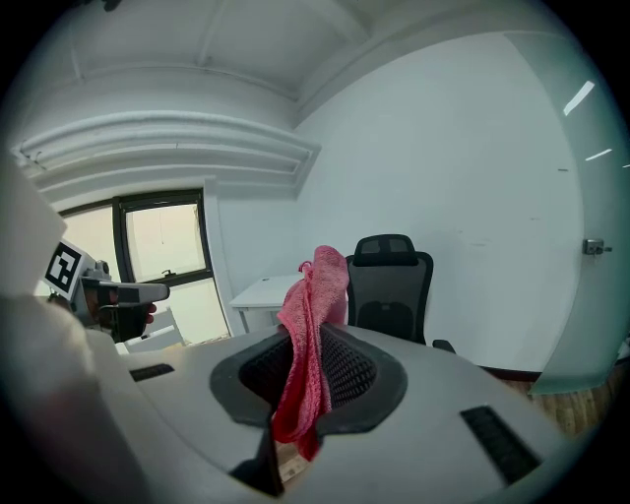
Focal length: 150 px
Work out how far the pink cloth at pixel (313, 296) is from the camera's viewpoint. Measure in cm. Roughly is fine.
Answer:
Close to 11 centimetres.
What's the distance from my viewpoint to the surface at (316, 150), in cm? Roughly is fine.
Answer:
That's 139 centimetres.
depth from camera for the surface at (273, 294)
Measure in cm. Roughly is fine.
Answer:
Depth: 100 centimetres.
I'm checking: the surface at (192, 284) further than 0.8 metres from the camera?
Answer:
yes
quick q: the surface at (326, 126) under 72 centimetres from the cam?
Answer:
no
